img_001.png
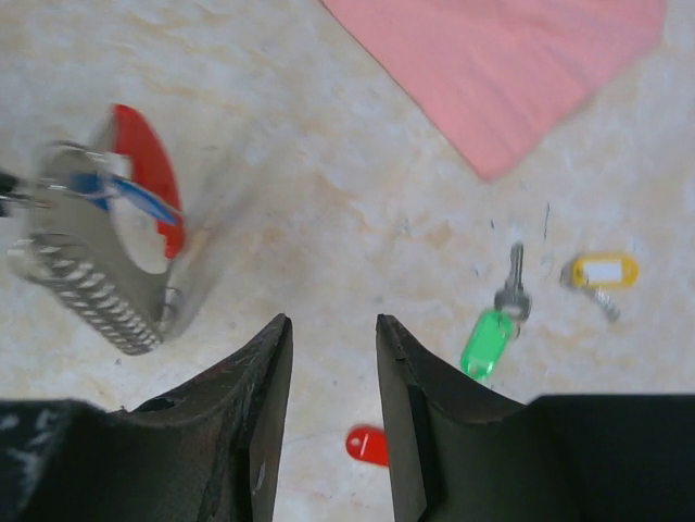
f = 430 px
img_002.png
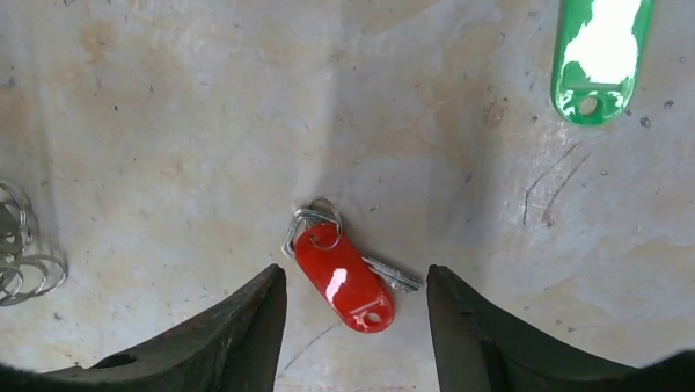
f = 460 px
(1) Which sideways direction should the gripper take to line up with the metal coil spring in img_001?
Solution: left
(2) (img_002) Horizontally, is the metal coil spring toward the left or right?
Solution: left
